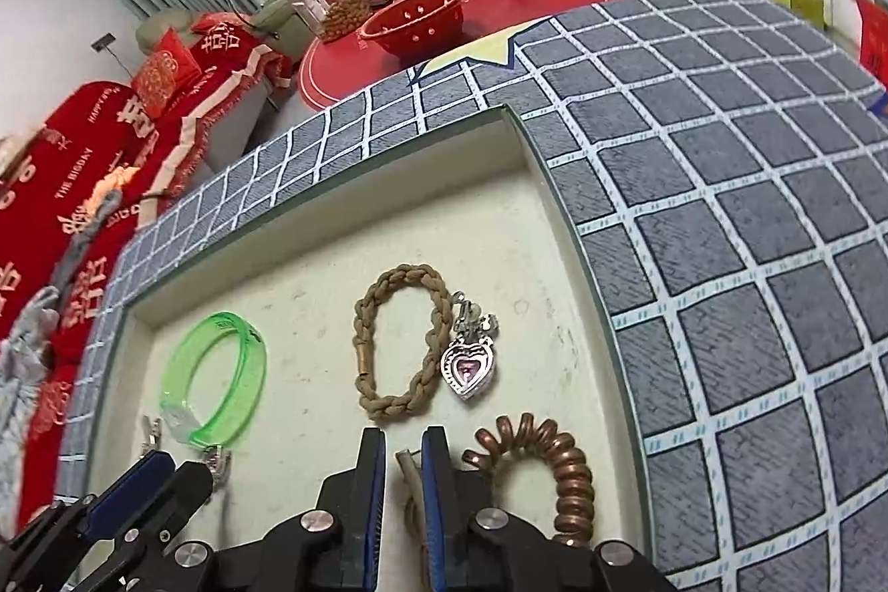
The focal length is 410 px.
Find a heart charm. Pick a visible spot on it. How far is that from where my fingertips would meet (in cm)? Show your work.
Where the fingertips would meet: pixel (402, 452), depth ≈ 12.9 cm
Heart charm: pixel (468, 365), depth ≈ 13.8 cm
Forward = object depth - fingertip depth = 13.8 - 12.9 = 0.9 cm
Right of the fingertips ≈ 2.2 cm
Down from the fingertips ≈ -2.7 cm
Distance = sqrt(forward^2 + right^2 + down^2) = sqrt(0.9^2 + 2.2^2 + (-2.7)^2) = 3.6 cm
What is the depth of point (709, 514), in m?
0.09
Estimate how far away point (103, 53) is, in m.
1.66
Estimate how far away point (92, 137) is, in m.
1.34
